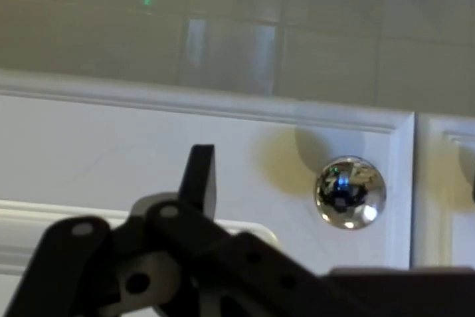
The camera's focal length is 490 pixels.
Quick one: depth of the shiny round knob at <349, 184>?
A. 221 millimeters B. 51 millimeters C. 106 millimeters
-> A.
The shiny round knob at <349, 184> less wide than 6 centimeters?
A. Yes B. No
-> A.
